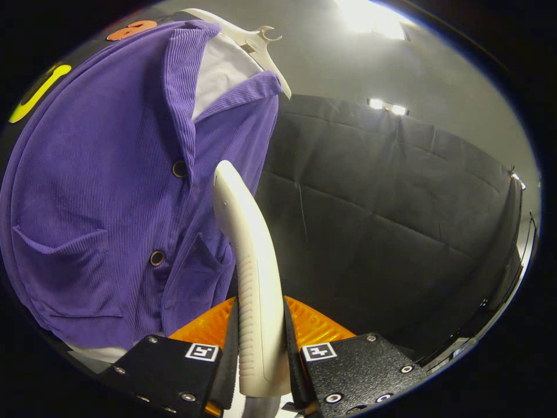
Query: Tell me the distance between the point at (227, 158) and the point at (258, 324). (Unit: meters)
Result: As the crow flies, the point at (227, 158) to the point at (258, 324) is 0.223m.
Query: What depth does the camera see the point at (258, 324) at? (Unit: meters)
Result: From the lens, the point at (258, 324) is about 0.090m away.
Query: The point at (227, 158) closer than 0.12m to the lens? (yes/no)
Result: No.
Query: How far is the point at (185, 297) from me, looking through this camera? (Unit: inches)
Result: From the viewpoint of this photo, the point at (185, 297) is 9.4in away.
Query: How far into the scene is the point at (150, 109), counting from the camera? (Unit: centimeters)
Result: The camera sees the point at (150, 109) at a depth of 13.1cm.
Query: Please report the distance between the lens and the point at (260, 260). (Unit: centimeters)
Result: The distance from the camera to the point at (260, 260) is 12.4cm.
